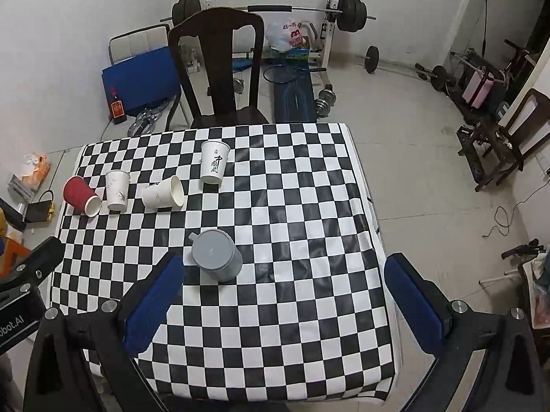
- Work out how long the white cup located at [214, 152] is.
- About 8.0 centimetres, I think.
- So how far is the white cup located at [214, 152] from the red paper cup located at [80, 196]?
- About 29.1 centimetres, straight-line.
